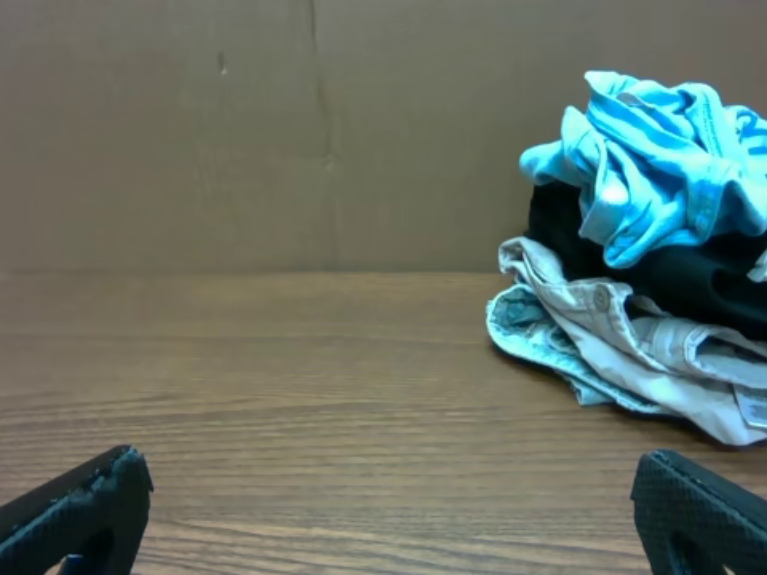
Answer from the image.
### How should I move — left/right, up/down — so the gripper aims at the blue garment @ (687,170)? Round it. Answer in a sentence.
In its own frame, the gripper should go toward the blue garment @ (687,170) by 18 cm to the right and 0 cm up.

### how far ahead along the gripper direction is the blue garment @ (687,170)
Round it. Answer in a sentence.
For the fingertips to be even with the blue garment @ (687,170), the arm must advance 25 cm.

